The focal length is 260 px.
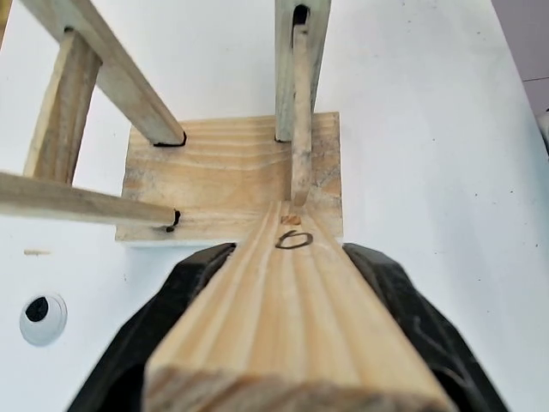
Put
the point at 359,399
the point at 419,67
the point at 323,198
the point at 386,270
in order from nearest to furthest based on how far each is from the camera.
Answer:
the point at 359,399
the point at 386,270
the point at 323,198
the point at 419,67

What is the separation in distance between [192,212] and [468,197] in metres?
0.267

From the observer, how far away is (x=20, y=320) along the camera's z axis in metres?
0.276

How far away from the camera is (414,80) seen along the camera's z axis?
295mm

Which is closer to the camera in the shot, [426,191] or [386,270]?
[386,270]

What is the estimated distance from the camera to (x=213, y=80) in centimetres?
31.6

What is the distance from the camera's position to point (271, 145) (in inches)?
8.70

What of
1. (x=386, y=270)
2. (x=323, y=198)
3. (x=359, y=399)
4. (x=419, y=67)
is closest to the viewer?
(x=359, y=399)

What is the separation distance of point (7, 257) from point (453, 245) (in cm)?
48.2

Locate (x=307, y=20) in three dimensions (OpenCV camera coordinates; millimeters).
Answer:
(11, -93, 118)

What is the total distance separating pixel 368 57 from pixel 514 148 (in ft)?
0.614

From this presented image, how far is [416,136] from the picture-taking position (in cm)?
28.0

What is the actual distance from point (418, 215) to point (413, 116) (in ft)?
0.369

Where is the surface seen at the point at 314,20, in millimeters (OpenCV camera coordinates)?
(14, -93, 117)

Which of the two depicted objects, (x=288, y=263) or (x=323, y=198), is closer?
(x=288, y=263)

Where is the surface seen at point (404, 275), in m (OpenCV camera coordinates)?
(0.032, 0.013, 0.068)

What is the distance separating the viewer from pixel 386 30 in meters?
0.313

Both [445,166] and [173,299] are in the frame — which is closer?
[173,299]

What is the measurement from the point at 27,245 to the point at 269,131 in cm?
30.7

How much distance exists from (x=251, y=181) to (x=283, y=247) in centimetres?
13.9

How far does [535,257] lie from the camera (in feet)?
0.802

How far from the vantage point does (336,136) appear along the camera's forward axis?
0.722 feet

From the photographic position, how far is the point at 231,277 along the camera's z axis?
0.228ft
